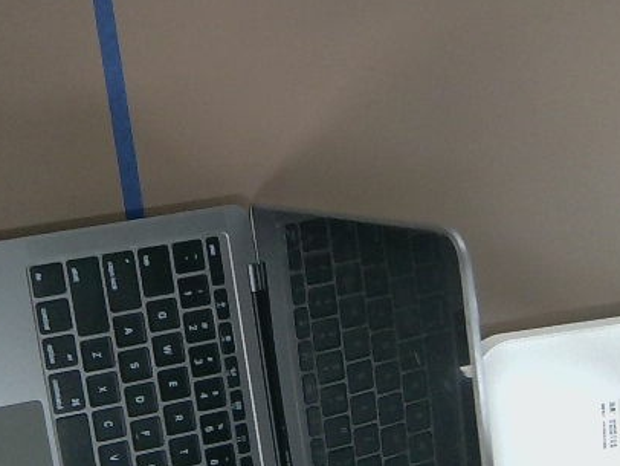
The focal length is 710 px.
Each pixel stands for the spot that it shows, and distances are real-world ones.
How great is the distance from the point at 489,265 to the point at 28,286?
26.2 cm

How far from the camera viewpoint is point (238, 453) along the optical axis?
395 mm

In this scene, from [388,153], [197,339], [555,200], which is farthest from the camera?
[555,200]

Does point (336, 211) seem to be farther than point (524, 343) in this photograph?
No

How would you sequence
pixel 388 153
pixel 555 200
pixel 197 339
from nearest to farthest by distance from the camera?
1. pixel 197 339
2. pixel 388 153
3. pixel 555 200

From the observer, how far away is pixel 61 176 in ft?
1.193

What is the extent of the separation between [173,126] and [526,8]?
0.219 metres

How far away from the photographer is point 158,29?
37.0 cm

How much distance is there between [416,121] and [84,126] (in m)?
0.186

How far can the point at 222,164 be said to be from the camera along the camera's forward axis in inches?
15.16

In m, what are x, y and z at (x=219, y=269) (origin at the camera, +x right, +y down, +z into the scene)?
(-0.049, 0.020, 0.383)

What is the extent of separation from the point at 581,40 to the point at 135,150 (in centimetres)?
27.2

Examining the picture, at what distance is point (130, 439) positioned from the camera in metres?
0.378

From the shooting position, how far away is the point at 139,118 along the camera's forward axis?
1.219ft

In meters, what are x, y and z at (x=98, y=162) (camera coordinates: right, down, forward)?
(-0.112, -0.037, 0.368)

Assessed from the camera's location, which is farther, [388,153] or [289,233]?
[388,153]

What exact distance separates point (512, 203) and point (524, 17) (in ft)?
0.360

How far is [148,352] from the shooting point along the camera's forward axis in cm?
37.6

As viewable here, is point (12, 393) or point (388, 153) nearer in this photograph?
point (12, 393)

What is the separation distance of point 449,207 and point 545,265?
0.236 ft

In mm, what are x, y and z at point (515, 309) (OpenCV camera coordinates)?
(122, 45, 439)

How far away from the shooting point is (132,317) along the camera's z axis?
0.372m

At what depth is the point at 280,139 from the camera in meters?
0.393
